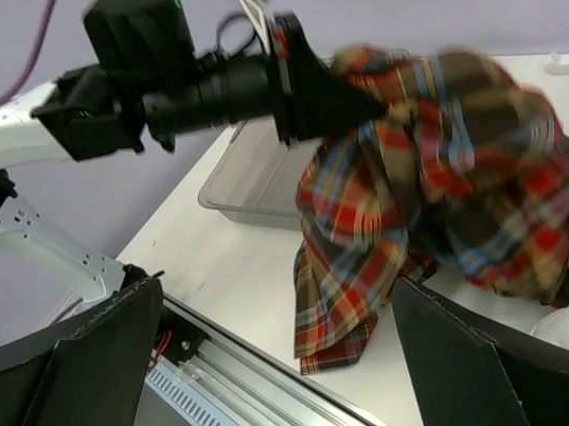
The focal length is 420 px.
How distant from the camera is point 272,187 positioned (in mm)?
850

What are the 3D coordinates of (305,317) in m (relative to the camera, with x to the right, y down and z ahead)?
(0.028, 0.139, 0.551)

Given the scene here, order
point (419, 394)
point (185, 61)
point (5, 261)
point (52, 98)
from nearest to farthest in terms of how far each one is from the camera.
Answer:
point (419, 394), point (185, 61), point (52, 98), point (5, 261)

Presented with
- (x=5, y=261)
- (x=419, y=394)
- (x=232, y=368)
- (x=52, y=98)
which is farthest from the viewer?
(x=5, y=261)

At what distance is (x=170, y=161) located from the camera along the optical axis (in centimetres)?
101.6

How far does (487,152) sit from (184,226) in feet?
2.225

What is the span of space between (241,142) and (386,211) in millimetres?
544

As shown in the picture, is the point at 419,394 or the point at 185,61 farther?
the point at 185,61

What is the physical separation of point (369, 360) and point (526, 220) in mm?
263

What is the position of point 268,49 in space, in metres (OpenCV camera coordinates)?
(-0.012, -0.124, 0.319)

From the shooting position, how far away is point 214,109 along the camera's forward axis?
34.2cm

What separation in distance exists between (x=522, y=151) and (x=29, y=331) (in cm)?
94.6

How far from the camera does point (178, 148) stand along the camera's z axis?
40.48 inches

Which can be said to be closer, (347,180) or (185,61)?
(185,61)

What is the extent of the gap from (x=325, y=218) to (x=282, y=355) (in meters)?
0.294

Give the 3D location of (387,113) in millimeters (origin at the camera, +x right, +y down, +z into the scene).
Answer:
(89, -86, 365)

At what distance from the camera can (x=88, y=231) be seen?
90.7 centimetres

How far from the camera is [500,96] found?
13.02 inches

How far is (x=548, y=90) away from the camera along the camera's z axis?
70.6 cm

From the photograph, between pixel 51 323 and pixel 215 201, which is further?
pixel 51 323

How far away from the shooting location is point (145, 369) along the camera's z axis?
129mm

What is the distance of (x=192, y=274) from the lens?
2.580 ft

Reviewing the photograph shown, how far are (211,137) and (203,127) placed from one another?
2.450 feet
